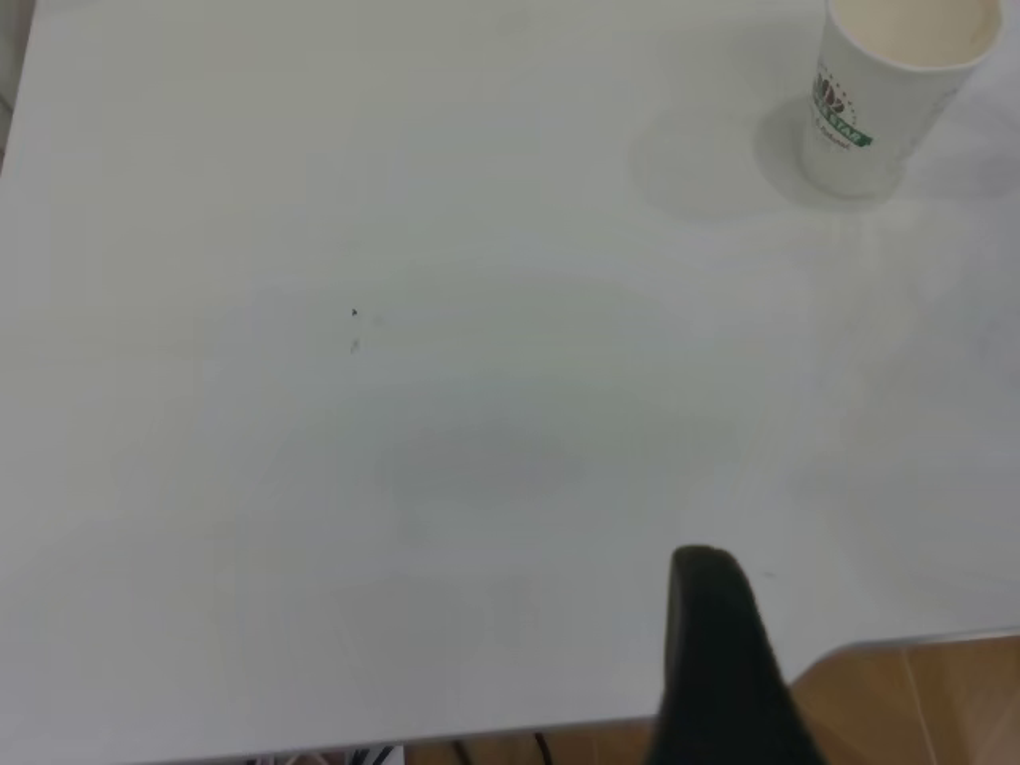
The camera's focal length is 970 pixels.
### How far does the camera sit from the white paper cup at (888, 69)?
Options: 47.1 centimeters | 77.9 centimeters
47.1 centimeters

